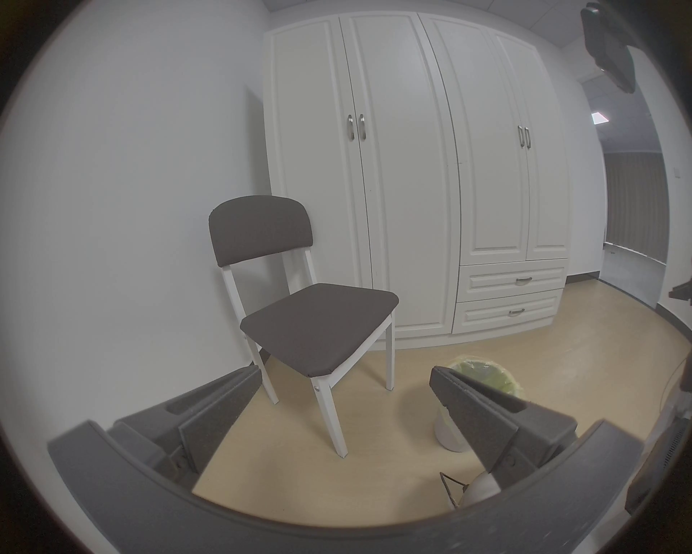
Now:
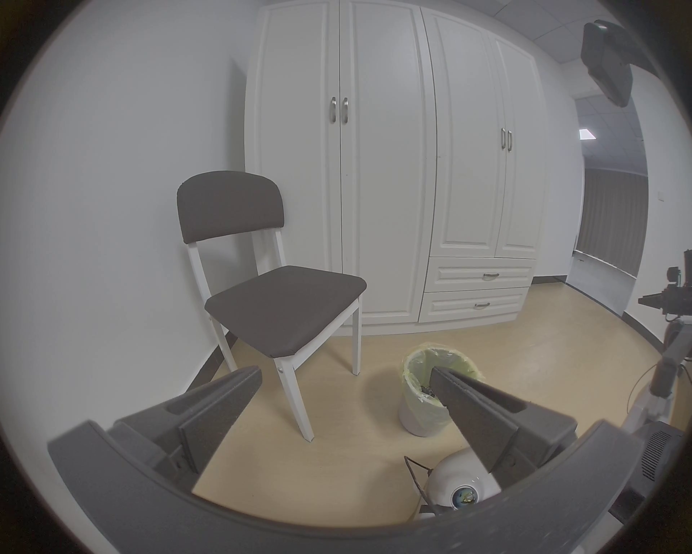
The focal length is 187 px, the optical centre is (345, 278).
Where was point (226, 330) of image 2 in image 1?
[260, 347]
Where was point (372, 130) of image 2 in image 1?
[391, 144]
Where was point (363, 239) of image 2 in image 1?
[392, 253]
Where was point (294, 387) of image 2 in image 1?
[330, 405]
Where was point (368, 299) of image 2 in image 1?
[401, 313]
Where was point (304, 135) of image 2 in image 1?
[325, 156]
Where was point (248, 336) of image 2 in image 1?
[283, 355]
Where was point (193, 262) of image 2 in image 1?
[228, 284]
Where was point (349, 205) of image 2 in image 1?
[375, 220]
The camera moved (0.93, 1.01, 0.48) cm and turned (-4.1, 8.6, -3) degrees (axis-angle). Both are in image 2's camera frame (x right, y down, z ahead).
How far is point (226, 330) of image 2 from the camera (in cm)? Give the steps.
Match in image 1: (260, 347)
Lens distortion: too large to triangulate
Depth ≈ 85.7 cm
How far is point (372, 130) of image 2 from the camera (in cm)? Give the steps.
Match in image 1: (391, 144)
Lens distortion: too large to triangulate
Depth ≈ 60.8 cm
